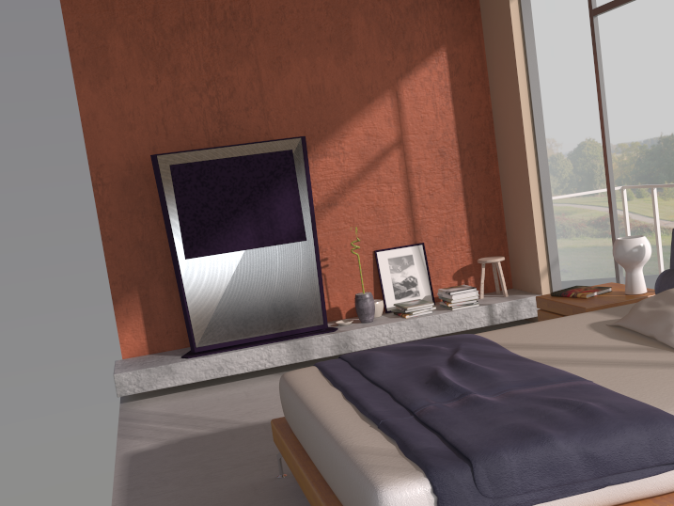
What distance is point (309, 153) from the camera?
7099mm

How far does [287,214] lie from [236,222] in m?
0.41

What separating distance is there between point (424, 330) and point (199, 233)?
6.46 ft

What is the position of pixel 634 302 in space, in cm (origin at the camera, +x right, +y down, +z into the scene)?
(173, 29, 480)

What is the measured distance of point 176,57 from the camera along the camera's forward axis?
680cm

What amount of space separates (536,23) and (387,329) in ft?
60.9

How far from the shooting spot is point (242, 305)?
258 inches

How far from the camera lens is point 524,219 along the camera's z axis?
7.17m

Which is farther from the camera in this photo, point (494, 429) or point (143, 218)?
point (143, 218)

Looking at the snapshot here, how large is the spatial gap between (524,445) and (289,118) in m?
4.89

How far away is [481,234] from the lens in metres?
7.50

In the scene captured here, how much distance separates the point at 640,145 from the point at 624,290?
61.4 feet

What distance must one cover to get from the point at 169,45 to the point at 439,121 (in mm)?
2369

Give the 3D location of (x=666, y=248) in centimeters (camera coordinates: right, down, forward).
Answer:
(901, -12, 2246)

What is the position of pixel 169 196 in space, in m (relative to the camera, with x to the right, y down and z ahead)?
(-1.28, -0.43, 6.45)

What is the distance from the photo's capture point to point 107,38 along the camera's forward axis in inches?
263

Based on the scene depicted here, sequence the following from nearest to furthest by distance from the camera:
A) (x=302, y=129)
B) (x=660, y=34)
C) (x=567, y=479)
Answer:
1. (x=567, y=479)
2. (x=302, y=129)
3. (x=660, y=34)

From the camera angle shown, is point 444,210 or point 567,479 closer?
point 567,479

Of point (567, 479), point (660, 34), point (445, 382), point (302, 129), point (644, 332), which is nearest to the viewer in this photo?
point (567, 479)

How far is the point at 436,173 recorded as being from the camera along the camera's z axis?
7371mm

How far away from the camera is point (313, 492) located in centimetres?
326

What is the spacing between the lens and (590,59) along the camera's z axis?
22651mm
